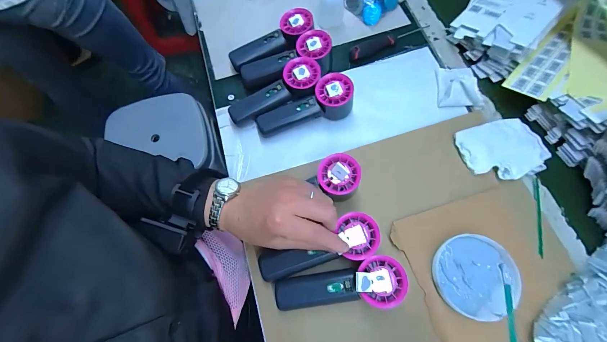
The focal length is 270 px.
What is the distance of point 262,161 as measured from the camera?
0.437 m

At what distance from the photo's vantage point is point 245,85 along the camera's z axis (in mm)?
465

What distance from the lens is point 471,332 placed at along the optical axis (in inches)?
13.05

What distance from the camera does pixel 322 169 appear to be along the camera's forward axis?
1.209ft

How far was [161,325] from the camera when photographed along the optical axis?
21.9 centimetres

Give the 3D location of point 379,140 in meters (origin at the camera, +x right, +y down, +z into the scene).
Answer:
(0.120, -0.048, 0.431)

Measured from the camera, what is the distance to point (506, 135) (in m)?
0.411

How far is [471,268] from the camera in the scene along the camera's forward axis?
355mm

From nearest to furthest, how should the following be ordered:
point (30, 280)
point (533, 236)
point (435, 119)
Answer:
point (30, 280) → point (533, 236) → point (435, 119)

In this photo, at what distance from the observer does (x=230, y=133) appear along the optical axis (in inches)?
17.76

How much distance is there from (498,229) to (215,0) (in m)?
0.661

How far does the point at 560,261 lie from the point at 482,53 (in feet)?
1.119

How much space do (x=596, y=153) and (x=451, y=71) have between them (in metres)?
0.234

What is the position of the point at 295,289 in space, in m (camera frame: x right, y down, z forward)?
(-0.010, 0.145, 0.334)

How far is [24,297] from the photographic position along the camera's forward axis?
152 mm

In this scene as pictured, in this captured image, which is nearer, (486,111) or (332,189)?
(332,189)

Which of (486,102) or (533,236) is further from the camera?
(486,102)

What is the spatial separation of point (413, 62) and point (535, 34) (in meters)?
0.182

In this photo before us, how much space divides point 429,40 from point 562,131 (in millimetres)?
259

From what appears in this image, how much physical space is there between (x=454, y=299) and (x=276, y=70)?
0.420 meters

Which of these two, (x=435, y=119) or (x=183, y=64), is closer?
(x=435, y=119)

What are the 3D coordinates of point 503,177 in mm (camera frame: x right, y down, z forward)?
(289, 10, 394)

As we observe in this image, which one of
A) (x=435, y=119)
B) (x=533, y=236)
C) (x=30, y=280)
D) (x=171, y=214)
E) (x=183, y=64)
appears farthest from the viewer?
(x=183, y=64)
